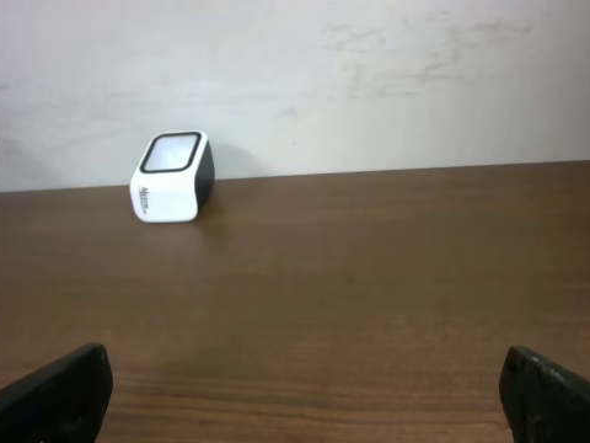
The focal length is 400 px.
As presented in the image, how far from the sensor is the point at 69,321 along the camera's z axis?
1.261ft

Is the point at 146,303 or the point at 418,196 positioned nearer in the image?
the point at 146,303

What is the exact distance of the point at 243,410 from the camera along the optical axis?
0.278 m

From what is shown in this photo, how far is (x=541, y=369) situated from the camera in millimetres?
79

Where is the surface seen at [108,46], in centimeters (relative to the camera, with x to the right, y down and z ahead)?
(-26.8, -25.2, 57.5)

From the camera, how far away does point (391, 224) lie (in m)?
0.473

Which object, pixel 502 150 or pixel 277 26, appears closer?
pixel 277 26

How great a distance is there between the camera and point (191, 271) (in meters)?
0.436

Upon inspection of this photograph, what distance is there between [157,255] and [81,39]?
1.146ft

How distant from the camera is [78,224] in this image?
567 millimetres

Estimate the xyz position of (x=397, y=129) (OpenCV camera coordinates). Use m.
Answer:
(0.152, -0.135, 0.586)

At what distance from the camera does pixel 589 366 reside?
0.275 metres

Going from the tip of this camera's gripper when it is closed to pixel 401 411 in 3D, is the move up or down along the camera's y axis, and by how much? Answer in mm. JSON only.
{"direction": "down", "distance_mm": 92}

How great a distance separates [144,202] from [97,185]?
220 mm

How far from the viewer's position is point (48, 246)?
0.522 m

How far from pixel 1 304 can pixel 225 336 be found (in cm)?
26.0

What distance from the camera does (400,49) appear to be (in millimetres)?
532

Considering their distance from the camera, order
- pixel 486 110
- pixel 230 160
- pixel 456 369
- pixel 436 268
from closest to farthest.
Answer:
pixel 456 369 → pixel 436 268 → pixel 486 110 → pixel 230 160

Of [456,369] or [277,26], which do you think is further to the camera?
[277,26]

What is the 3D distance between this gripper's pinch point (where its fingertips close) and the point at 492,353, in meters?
0.255

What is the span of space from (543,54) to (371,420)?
0.513 metres

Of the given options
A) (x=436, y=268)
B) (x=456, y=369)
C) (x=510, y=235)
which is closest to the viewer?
(x=456, y=369)

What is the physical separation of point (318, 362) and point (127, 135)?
0.503 meters

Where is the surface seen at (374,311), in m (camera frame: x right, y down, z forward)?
(0.070, 0.079, 0.348)

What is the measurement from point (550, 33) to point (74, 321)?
64.6 cm

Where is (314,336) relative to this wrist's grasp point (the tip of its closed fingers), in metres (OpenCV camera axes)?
(0.014, 0.061, 0.236)

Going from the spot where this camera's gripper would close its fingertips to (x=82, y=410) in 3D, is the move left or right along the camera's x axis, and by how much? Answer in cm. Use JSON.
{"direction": "left", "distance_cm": 4.7}
